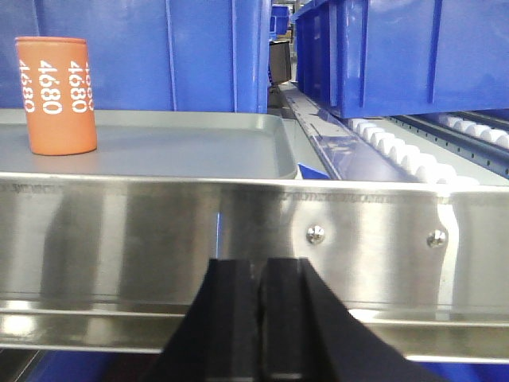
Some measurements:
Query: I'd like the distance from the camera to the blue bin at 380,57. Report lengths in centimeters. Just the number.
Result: 55
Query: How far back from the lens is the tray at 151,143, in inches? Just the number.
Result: 14
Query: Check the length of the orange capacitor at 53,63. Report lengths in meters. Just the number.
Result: 0.08
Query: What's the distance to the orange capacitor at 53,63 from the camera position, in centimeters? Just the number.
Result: 27
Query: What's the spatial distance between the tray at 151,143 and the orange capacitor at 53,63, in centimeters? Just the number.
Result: 10
